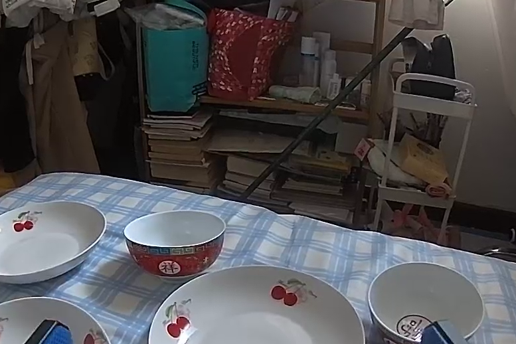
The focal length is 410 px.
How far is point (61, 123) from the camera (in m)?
1.15
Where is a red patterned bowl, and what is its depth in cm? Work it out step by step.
Position in the image: (187, 248)
Edges: (126, 244), (222, 244)
Size in the image = 222 - 126 = 96 px
True size ~ 9.9 cm
Depth = focal length * true size / size in the image = 410 * 9.9 / 96 = 42.3 cm
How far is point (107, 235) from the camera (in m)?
0.51
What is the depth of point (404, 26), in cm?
90.6
